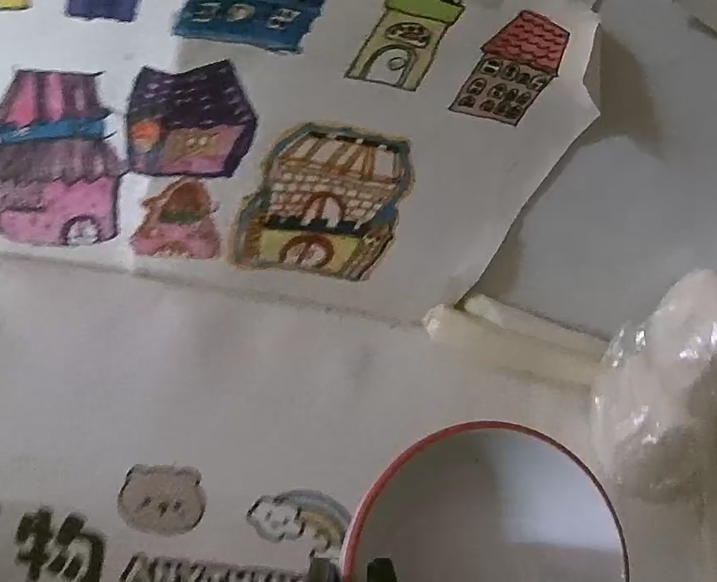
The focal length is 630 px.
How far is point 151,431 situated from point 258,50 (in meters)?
0.182

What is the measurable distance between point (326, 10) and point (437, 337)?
0.661 feet

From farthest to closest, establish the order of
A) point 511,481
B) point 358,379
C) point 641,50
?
point 358,379 → point 641,50 → point 511,481

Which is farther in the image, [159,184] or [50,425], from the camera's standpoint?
[159,184]

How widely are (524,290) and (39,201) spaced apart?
0.285 metres

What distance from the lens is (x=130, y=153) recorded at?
28.8 cm

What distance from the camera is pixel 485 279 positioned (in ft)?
1.228

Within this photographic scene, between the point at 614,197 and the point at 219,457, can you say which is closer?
the point at 219,457

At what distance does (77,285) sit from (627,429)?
318mm

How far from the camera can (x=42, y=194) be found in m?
0.298

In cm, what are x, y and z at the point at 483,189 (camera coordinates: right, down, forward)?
(6.4, -5.5, 32.2)

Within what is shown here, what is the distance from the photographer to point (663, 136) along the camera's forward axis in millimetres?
296

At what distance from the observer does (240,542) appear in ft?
0.852

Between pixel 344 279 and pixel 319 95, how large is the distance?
11.6cm

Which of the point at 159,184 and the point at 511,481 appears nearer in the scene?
the point at 511,481

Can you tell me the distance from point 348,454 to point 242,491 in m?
0.060

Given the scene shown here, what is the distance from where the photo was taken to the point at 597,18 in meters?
0.242

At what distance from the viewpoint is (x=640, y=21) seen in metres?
0.249

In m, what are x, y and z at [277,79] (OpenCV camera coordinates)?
(-0.035, -0.097, 0.270)

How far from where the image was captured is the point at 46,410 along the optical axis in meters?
0.269

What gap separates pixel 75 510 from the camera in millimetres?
243

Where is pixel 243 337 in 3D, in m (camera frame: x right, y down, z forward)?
(-0.062, 0.025, 0.336)

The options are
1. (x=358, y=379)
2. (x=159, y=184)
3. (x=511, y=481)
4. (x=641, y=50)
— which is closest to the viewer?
(x=511, y=481)
